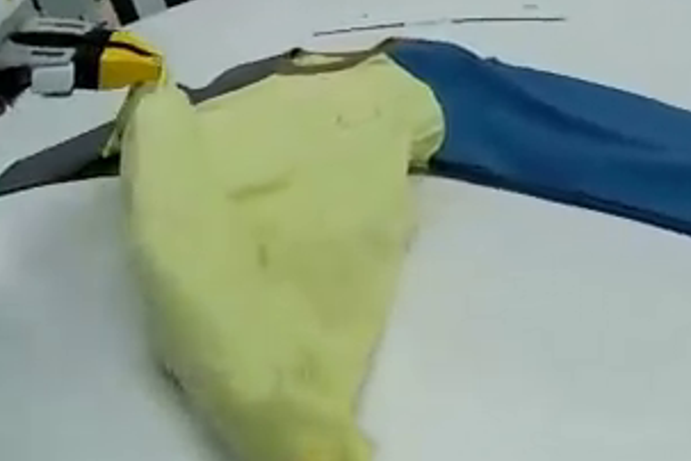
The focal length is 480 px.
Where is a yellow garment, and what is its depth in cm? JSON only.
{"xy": [267, 192], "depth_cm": 23.5}
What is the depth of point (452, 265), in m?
0.199
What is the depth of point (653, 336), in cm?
14.4
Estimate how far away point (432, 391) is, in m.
0.158
